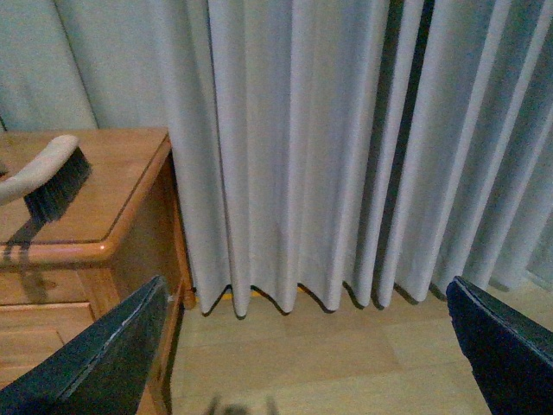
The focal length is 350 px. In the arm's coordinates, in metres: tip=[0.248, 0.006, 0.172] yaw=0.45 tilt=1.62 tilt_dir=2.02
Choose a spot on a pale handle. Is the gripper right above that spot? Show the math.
Pale handle: at (53, 157)
Going straight down, the gripper lands: below the picture
Error right in the picture ~ -0.289 m
Error up in the picture ~ 0.328 m
Picture right, in the arm's axes = (cos(yaw), sin(yaw)) = (cos(0.45), sin(0.45)) = (0.900, 0.435)
Picture up, in the arm's axes = (-sin(yaw), cos(yaw)) = (-0.435, 0.900)
Move = error right * picture right + error up * picture up = -0.289 * (0.900, 0.435) + 0.328 * (-0.435, 0.900) = (-0.403, 0.169) m
Target = tip + move = (0.248, 0.006) + (-0.403, 0.169) = (-0.155, 0.175) m
Distance to move = sqrt((-0.403)**2 + 0.169**2) = 0.437 m
Lined up (within 0.02 m)? 0.437 >= 0.02, so no
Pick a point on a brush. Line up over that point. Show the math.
Brush: at (48, 183)
Going straight down, the gripper lands: below the picture
Error right in the picture ~ -0.293 m
Error up in the picture ~ 0.310 m
Picture right, in the arm's axes = (cos(yaw), sin(yaw)) = (cos(0.45), sin(0.45)) = (0.900, 0.435)
Picture up, in the arm's axes = (-sin(yaw), cos(yaw)) = (-0.435, 0.900)
Move = error right * picture right + error up * picture up = -0.293 * (0.900, 0.435) + 0.310 * (-0.435, 0.900) = (-0.399, 0.152) m
Target = tip + move = (0.248, 0.006) + (-0.399, 0.152) = (-0.151, 0.158) m
Distance to move = sqrt((-0.399)**2 + 0.152**2) = 0.427 m
Lined up before the move (within 0.02 m)? 0.427 >= 0.02, so no
